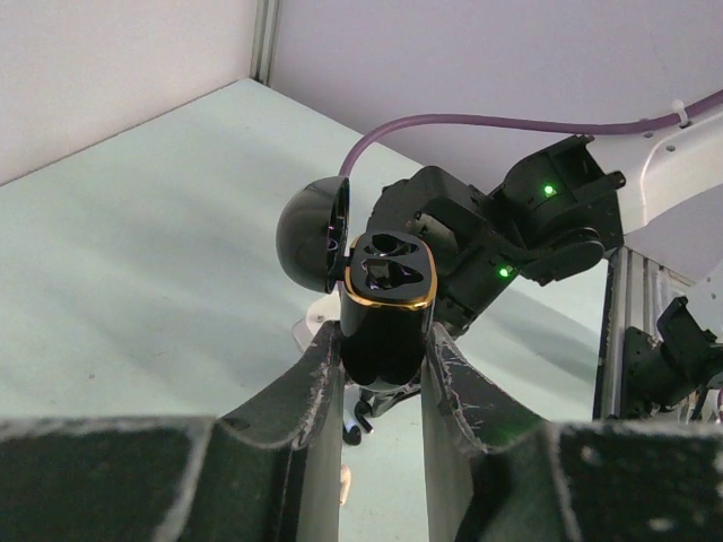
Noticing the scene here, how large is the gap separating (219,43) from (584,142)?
0.659 metres

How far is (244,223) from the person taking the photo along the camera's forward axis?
619 mm

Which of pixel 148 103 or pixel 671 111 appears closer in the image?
pixel 671 111

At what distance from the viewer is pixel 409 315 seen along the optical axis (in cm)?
11.6

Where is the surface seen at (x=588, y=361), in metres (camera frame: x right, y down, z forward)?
(0.292, 0.117, 0.605)

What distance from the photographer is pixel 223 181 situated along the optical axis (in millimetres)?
668

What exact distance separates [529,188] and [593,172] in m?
0.043

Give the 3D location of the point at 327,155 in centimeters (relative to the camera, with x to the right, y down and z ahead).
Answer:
(-5.3, -18.3, 77.6)

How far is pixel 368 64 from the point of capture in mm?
839

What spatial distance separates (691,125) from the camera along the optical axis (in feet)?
0.969

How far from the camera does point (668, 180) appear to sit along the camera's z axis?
0.304m

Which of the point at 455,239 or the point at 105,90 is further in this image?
the point at 105,90

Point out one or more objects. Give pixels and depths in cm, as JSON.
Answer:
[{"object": "case", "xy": [389, 305], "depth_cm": 11.5}]

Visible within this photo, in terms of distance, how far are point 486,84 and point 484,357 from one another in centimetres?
45.5

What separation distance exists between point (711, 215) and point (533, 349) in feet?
1.339

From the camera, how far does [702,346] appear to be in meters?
0.490

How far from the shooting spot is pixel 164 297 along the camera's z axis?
1.681ft

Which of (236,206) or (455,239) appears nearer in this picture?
(455,239)
